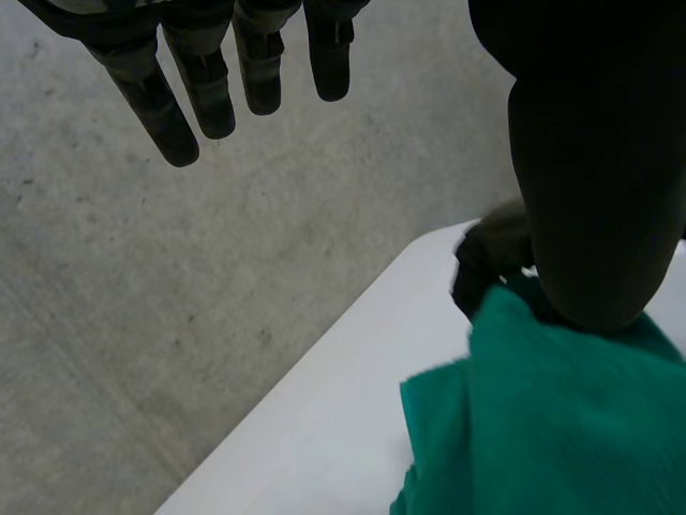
Q: What's the distance to pixel [418, 103] from the camera position? Use metres. No need to be exact. Tell me briefly.
A: It's 1.03 m away.
Q: Estimate the distance between the camera and the desk @ [323, 430]. Use metres. No need to be exact. Tell me briefly.
A: Maybe 0.52 m.
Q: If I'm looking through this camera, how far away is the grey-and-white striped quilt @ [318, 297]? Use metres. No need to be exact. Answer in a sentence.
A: I can't find the grey-and-white striped quilt in this picture.
